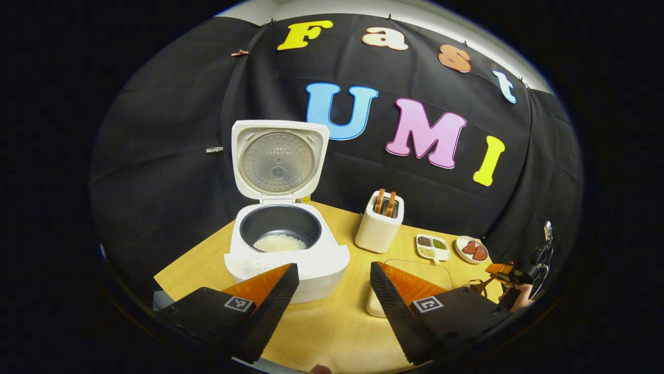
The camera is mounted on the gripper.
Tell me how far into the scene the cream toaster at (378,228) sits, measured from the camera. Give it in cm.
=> 47.7
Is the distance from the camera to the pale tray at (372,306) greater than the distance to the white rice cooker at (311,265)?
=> Yes.
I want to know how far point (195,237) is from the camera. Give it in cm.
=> 69.6
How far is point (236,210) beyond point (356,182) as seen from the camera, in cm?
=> 14.3
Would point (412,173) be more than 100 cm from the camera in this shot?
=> No.
